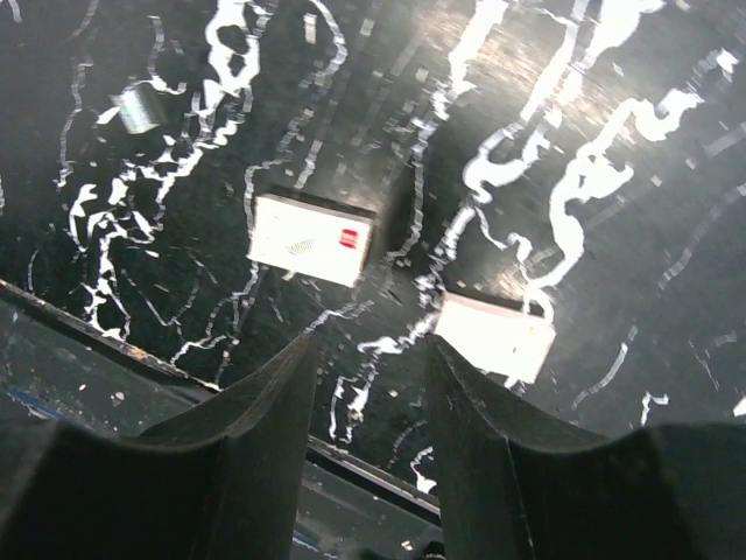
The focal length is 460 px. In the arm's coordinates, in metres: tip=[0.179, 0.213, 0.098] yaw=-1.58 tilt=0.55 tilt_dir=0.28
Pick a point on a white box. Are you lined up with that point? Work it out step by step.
White box: pixel (312, 239)
Going straight down, the gripper lands at: (399, 269)
Error right in the picture ≈ -0.038 m
Error up in the picture ≈ 0.018 m
Picture right, in the arm's axes = (cos(yaw), sin(yaw)) = (cos(-1.58), sin(-1.58)) = (-0.009, -1.000)
Picture up, in the arm's axes = (-sin(yaw), cos(yaw)) = (1.000, -0.009)
Move = error right × picture right + error up × picture up = -0.038 × (-0.009, -1.000) + 0.018 × (1.000, -0.009) = (0.018, 0.038) m
New position = tip + move = (0.179, 0.213) + (0.018, 0.038) = (0.197, 0.251) m
Distance to move = √(0.018² + 0.038²) = 0.042 m
Lined up (within 0.02 m)? 0.042 ≥ 0.02, so no
